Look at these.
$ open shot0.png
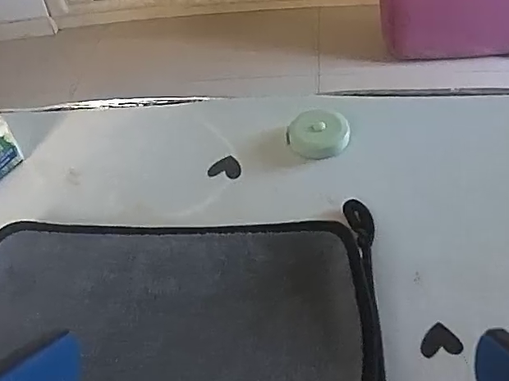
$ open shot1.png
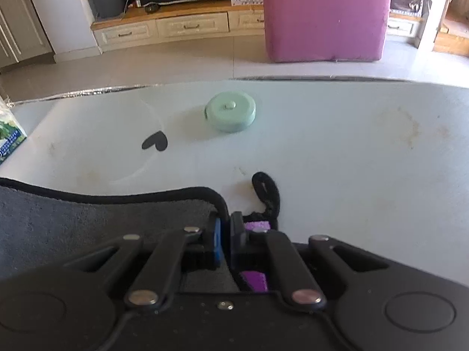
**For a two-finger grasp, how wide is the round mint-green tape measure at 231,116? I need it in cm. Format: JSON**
{"value_cm": 5.2}

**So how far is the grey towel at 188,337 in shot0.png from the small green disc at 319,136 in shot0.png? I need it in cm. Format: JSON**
{"value_cm": 20.2}

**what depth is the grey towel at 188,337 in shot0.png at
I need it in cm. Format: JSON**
{"value_cm": 37.5}

